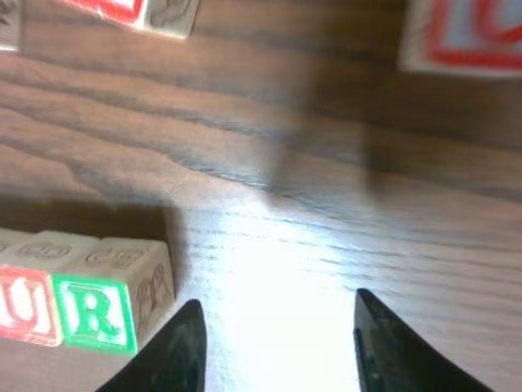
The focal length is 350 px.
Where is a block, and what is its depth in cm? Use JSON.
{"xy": [113, 288], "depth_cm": 11.6}
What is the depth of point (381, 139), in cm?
11.4
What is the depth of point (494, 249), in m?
0.12
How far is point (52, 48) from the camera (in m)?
0.13
